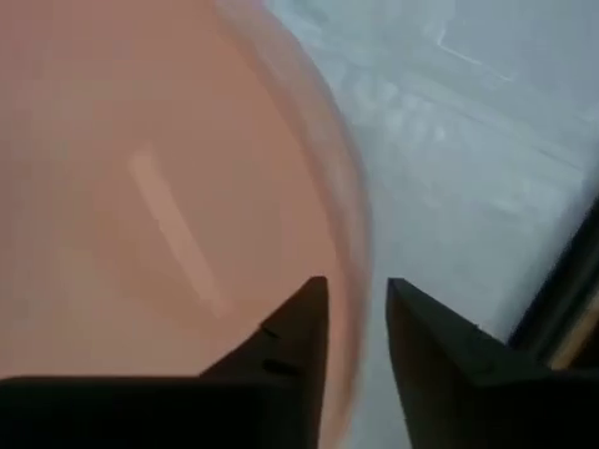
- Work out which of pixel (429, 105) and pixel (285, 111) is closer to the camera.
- pixel (285, 111)
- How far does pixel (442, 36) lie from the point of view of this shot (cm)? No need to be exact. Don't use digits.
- eighteen centimetres
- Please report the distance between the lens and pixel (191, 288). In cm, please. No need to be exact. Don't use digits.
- seventeen centimetres
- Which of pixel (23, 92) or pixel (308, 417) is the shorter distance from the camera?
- pixel (308, 417)
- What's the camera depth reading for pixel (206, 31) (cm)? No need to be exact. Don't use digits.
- fifteen centimetres
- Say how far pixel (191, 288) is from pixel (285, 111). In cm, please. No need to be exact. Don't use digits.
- eight centimetres
